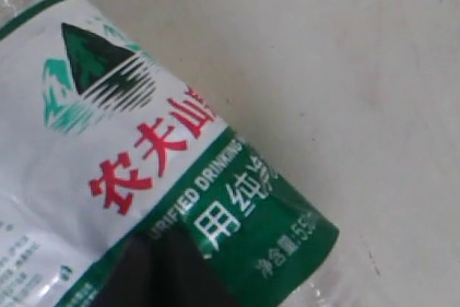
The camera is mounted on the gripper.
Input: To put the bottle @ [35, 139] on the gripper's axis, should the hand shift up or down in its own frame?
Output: up
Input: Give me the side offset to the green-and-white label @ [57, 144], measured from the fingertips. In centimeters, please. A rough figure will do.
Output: 2 to the left
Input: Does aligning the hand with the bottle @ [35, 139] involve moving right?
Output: no
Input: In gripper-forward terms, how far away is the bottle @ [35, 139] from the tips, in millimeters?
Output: 6
